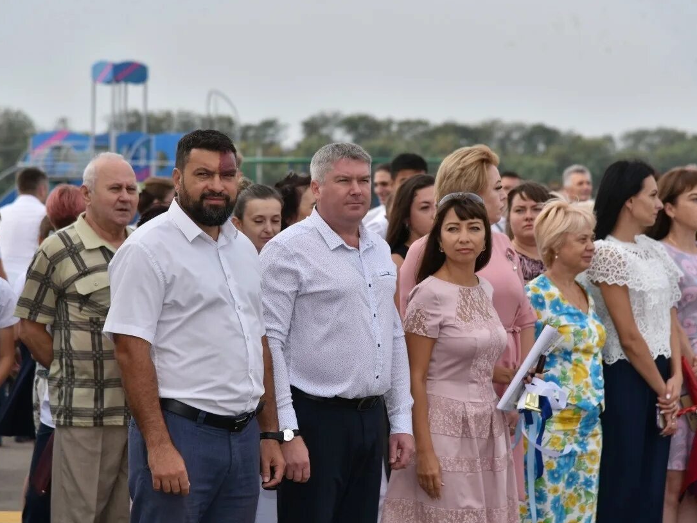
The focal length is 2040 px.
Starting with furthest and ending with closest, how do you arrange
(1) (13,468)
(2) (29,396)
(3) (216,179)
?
(1) (13,468)
(2) (29,396)
(3) (216,179)

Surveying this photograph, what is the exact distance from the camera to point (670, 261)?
38.6 ft

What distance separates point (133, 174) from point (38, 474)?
60.5 inches

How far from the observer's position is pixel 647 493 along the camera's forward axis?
447 inches

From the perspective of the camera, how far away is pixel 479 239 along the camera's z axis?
30.3 feet

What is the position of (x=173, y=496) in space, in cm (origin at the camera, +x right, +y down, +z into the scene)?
(-60, 81, 697)

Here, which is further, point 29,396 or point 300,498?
point 29,396

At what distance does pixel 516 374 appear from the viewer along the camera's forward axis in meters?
9.44

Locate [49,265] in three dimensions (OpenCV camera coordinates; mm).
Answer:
(-1382, 16, 9391)

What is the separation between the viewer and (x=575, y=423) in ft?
35.0

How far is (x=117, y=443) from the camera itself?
31.2 feet

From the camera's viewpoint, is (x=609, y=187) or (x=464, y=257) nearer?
(x=464, y=257)

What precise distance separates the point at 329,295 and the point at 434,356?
1.11m

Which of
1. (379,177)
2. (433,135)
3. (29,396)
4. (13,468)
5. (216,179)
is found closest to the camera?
(216,179)

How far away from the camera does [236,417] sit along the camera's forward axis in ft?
23.7

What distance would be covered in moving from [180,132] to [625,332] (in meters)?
45.7

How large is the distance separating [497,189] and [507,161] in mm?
30244

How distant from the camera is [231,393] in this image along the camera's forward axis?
23.4ft

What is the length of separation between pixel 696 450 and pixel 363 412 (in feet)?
13.0

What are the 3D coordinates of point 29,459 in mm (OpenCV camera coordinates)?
(-2711, 1680, 17314)

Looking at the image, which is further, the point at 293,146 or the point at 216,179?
the point at 293,146

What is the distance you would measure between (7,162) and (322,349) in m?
46.4

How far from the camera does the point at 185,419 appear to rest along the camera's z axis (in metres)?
7.03
